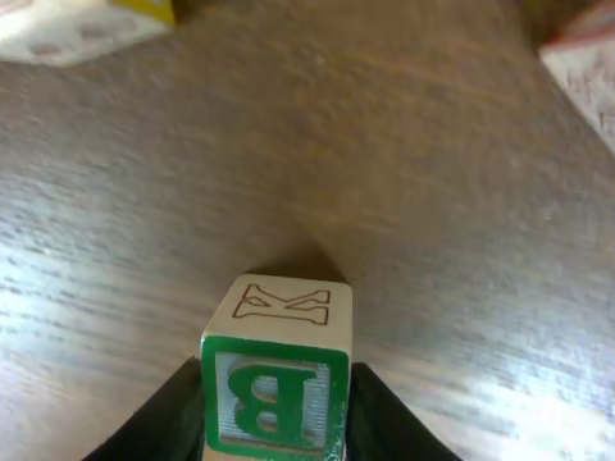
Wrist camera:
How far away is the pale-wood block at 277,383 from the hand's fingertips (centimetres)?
roughly 1.6 centimetres
